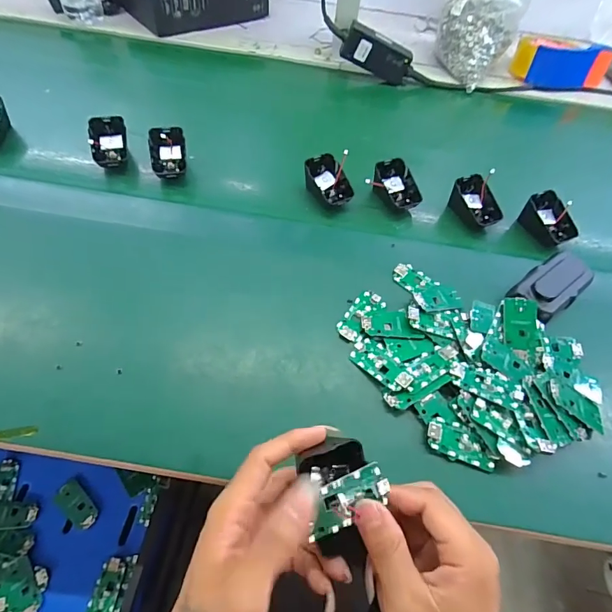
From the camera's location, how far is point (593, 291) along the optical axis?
1.488 ft

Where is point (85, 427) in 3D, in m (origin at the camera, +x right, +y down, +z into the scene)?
(-0.189, 0.104, 0.351)

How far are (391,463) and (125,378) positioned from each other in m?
0.254

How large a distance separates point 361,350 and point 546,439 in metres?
0.176

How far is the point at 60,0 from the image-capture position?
724mm

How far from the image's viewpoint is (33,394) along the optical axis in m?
0.360

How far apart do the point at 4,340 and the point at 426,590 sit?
0.410 meters

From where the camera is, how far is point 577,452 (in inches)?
14.92

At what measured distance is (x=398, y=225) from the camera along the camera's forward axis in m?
0.520

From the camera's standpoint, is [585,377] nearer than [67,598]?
Yes

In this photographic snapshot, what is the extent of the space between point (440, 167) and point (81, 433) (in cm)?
77.2

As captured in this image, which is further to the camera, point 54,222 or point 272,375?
point 54,222

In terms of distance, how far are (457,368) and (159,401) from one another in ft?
0.915

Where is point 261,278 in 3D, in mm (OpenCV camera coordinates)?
(-50, -30, 457)

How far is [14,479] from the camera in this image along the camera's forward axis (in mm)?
525

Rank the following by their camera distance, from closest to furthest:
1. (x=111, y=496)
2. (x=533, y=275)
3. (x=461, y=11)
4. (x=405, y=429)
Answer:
(x=405, y=429)
(x=533, y=275)
(x=111, y=496)
(x=461, y=11)

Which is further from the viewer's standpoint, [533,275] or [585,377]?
[533,275]

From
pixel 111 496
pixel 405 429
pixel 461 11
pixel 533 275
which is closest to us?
pixel 405 429

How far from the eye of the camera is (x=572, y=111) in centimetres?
75.5

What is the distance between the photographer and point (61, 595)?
0.465 metres

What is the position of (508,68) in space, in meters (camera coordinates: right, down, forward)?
(0.388, -0.456, 0.782)

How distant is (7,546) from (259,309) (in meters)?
0.420

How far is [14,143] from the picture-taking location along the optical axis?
562 millimetres
